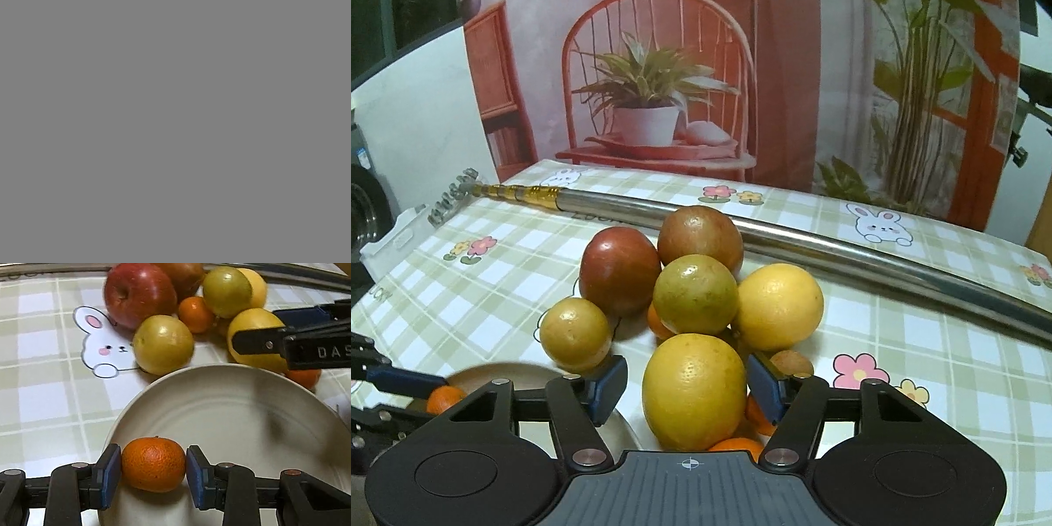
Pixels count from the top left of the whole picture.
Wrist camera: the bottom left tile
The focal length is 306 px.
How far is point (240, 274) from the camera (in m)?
0.25
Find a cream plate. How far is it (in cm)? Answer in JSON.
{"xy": [243, 426], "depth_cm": 21.9}
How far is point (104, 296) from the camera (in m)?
0.26
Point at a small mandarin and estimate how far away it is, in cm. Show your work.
Location: (153, 463)
Edge pixels: (153, 437), (153, 493)
Span in pixels = 493 − 437 = 56 px
Physical span ≈ 2.9 cm
Depth = focal length × physical span / span in pixels = 306 × 2.9 / 56 = 15.8 cm
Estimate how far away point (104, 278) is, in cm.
33.2
